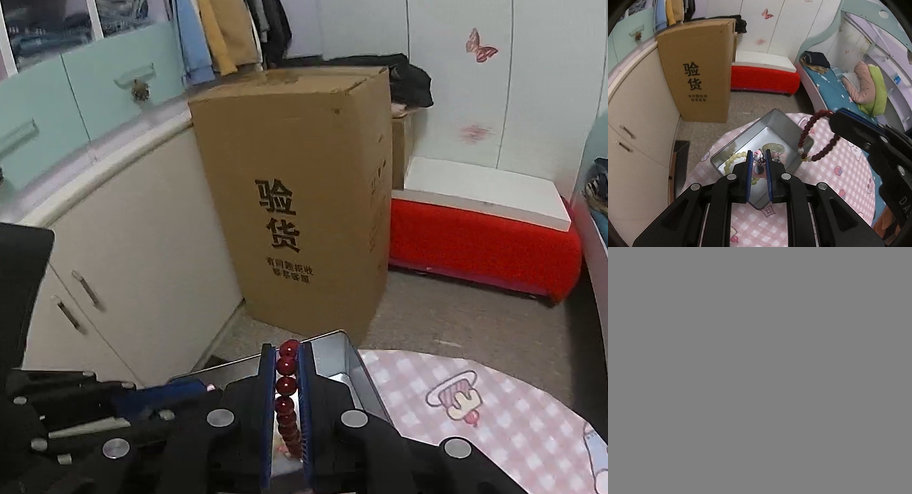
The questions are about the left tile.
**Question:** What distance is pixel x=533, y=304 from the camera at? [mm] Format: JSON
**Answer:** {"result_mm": 1119}

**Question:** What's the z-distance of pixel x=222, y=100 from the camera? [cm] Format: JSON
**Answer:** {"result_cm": 72.3}

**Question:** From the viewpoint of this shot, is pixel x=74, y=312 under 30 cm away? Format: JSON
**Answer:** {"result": false}

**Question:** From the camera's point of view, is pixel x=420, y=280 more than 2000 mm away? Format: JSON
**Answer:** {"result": false}

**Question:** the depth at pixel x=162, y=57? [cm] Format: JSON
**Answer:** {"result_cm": 77.5}

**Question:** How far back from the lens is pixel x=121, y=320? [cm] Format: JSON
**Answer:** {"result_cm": 72.3}

